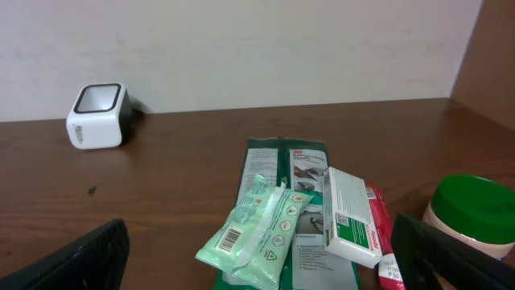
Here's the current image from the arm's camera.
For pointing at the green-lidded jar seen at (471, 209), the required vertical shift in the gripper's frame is down.
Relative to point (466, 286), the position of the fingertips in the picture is higher.
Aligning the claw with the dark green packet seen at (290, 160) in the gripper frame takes 0.054 m right and 0.122 m down.
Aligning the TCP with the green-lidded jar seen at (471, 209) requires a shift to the right.
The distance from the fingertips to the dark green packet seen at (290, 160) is 0.318 m.
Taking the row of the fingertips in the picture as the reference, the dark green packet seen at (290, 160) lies above it.
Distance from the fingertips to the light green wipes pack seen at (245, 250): 0.171 m.
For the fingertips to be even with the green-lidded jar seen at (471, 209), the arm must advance 0.110 m.
